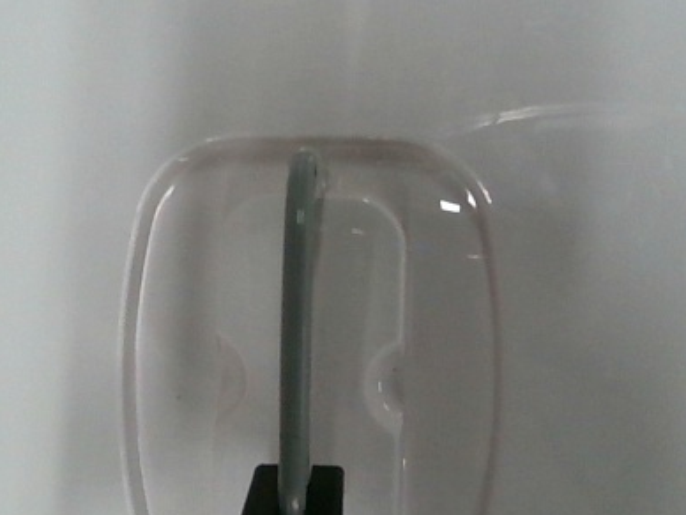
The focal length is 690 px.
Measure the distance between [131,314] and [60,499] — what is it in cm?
5.5

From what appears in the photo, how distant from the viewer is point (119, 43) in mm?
191

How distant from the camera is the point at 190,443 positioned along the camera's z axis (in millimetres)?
197

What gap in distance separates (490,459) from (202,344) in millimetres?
88

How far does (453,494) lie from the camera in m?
0.192

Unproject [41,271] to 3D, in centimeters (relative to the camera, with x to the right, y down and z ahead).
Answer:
(-8.5, 0.4, 19.3)

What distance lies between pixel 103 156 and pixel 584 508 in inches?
6.55

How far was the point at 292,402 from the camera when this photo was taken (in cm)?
15.7

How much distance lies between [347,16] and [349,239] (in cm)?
6.1

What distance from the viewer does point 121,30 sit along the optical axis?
19.0cm

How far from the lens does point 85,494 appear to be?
0.637 ft

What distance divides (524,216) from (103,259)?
0.119 m

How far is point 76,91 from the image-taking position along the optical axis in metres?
0.192

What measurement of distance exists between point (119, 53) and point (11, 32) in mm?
29

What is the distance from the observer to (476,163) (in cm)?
18.8

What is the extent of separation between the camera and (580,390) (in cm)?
18.9

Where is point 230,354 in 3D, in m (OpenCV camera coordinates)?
(-0.032, 0.028, 0.196)

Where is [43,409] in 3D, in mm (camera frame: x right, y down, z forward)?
(-85, 43, 194)
